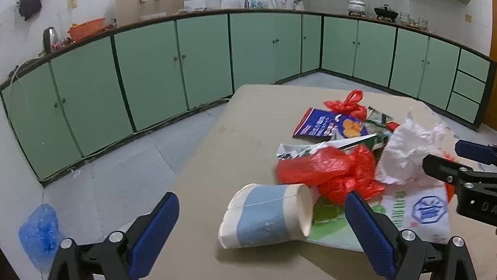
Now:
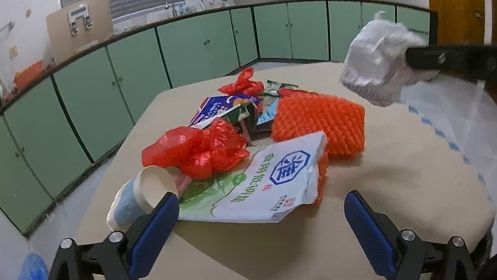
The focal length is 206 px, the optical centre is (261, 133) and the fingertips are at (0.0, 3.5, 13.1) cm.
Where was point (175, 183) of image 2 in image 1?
[312, 204]
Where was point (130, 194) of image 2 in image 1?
[277, 215]
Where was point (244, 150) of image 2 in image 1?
[379, 182]
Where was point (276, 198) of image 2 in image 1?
[427, 236]
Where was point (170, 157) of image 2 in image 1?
[320, 178]
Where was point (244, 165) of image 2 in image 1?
[378, 197]
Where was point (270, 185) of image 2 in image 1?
[416, 223]
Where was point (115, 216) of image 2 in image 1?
[238, 233]
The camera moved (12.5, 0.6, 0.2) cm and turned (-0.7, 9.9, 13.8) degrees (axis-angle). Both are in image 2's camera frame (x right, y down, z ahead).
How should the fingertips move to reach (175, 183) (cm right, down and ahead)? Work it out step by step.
Match in image 1: (312, 204)
Lens distortion: too large to triangulate
Depth ≈ 20.2 cm
Right of the camera ≈ -9.2 cm
Down from the camera ≈ 5.3 cm
From the fingertips = (right, down, depth) - fingertips = (-9.2, 5.3, 20.2) - (0.0, 3.5, 13.1) = (-9.2, 1.8, 7.1) cm
Between the fingers? no
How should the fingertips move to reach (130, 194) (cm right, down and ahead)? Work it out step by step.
Match in image 1: (277, 215)
Lens distortion: too large to triangulate
Depth ≈ 15.8 cm
Right of the camera ≈ -12.3 cm
Down from the camera ≈ 5.7 cm
From the fingertips = (right, down, depth) - fingertips = (-12.3, 5.7, 15.8) - (0.0, 3.5, 13.1) = (-12.3, 2.2, 2.7) cm
Between the fingers? no
